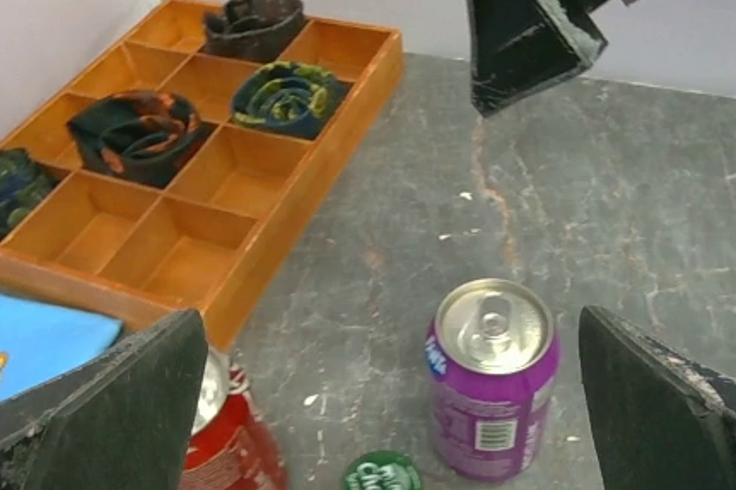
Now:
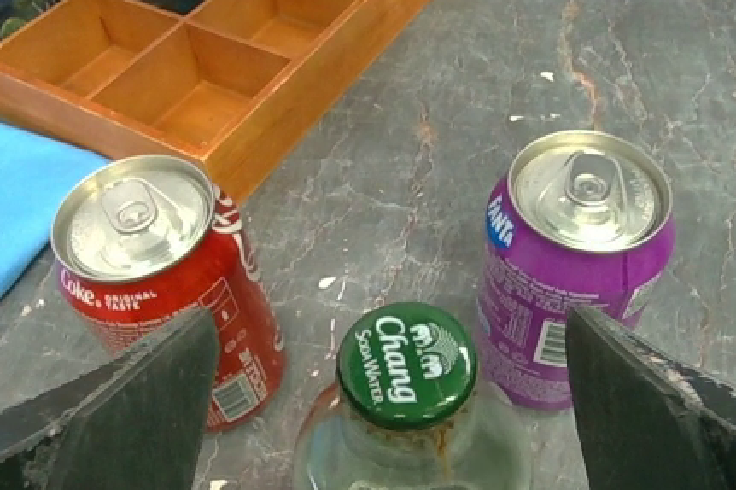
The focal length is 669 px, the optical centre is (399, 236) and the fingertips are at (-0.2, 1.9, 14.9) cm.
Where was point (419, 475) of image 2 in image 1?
out of view
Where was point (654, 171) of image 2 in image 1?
[540, 302]
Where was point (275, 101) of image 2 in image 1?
[250, 257]
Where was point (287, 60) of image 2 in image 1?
[255, 220]
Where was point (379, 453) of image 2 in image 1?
out of view
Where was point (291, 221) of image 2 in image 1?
[274, 351]
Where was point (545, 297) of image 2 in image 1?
[474, 407]
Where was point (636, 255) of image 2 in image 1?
[532, 370]
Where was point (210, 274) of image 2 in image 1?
[231, 426]
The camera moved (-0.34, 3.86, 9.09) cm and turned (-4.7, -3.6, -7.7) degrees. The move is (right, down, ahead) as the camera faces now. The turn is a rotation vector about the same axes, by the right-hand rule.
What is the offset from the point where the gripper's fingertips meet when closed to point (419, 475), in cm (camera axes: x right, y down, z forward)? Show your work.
In image 1: out of view, so can't triangulate
Depth by eye: about 13.7 cm
Right of the camera = (x - centre x) * depth / focal length = (419 - 399) * 13.7 / 669 = 0.4 cm
Down from the camera = (y - centre y) * depth / focal length = (475 - 236) * 13.7 / 669 = 4.9 cm
Offset = (right, down, depth) - fingertips = (0.4, 4.9, 13.7) - (-0.2, 1.9, 14.9) = (0.6, 3.0, -1.2) cm
Between the fingers? maybe
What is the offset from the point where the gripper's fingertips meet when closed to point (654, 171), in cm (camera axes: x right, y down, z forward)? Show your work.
In image 1: (540, 302)
Lens distortion: small
Corrected for the turn = (540, 302) rotated by (4.7, 3.6, 7.7) degrees = (577, 269)
Parallax in y = 269 - 171 = 98 px
Pixels from centre = 269 - 236 = 33 px
Depth = (focal length * move down - pixels from centre * move ahead) / parallax = (669 * 3.86 - 33 * 9.09) / 98 = (2582.34 - 299.97) / 98 = 2282.37 / 98 = 23.3 cm
Right of the camera = (x - centre x) * depth / focal length = (654 - 399) * 23.3 / 669 = 8.9 cm
Down from the camera = (y - centre y) * depth / focal length = (171 - 236) * 23.3 / 669 = -2.3 cm
Offset = (right, down, depth) - fingertips = (8.9, -2.3, 23.3) - (-0.2, 1.9, 14.9) = (9.1, -4.2, 8.4) cm
Between the fingers? no
